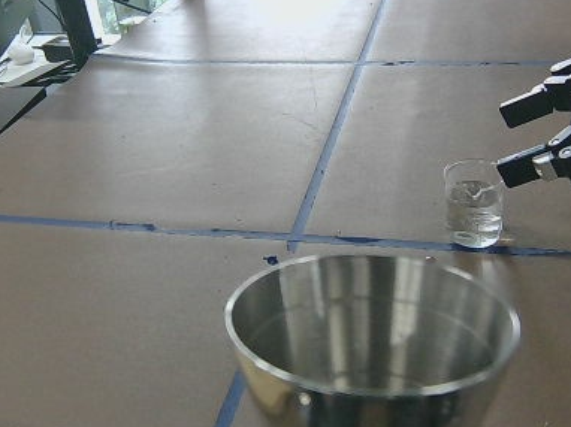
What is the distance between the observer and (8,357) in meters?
0.515

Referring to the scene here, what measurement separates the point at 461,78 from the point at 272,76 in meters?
0.243

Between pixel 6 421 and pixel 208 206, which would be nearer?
pixel 6 421

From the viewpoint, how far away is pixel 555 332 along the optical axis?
18.90 inches

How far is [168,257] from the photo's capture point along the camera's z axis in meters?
0.599

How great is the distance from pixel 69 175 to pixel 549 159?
1.588ft

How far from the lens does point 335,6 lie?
3.748ft

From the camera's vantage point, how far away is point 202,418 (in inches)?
17.75

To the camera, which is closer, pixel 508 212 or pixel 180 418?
pixel 180 418

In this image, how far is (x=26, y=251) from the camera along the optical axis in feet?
2.053

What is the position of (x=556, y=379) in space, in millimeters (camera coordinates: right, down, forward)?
(173, 106, 446)

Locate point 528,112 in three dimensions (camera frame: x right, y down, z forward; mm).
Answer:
(205, -85, 577)

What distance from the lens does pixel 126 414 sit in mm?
460

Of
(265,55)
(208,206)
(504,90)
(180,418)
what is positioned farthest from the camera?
(265,55)

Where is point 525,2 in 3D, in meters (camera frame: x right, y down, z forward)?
(0.380, -0.335, 1.074)

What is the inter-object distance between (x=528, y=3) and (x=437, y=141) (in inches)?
18.90

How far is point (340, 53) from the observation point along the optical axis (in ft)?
3.152

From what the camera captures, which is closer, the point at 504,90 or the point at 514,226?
the point at 514,226

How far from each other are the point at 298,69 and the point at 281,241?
0.392 m

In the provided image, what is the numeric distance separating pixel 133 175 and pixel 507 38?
0.559 meters

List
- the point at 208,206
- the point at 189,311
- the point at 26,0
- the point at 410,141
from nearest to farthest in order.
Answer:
1. the point at 189,311
2. the point at 208,206
3. the point at 410,141
4. the point at 26,0

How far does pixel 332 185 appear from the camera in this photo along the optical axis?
67.1 cm

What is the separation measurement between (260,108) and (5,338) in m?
0.413
